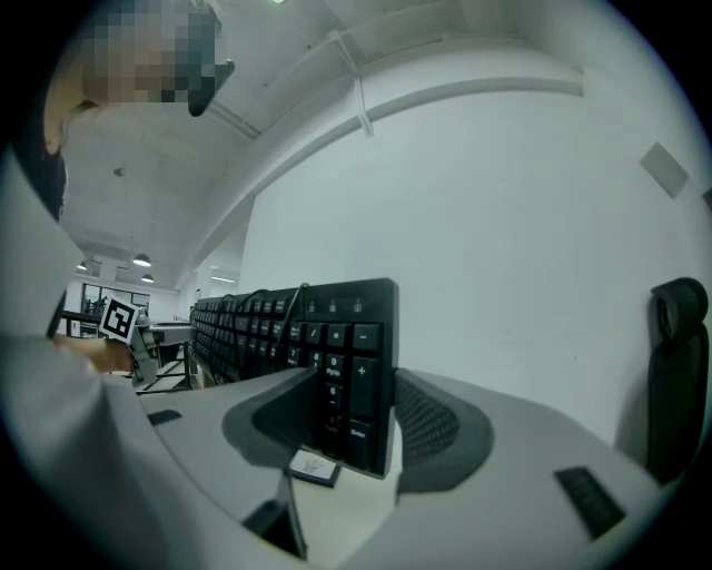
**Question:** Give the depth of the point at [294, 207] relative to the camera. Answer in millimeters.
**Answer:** 812 millimetres

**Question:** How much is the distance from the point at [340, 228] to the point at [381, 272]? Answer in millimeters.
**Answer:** 248 millimetres

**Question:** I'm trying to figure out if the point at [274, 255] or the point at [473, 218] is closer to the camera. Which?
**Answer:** the point at [473, 218]

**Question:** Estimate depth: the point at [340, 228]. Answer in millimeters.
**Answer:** 625 millimetres

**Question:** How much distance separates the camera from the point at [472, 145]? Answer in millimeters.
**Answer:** 415 millimetres

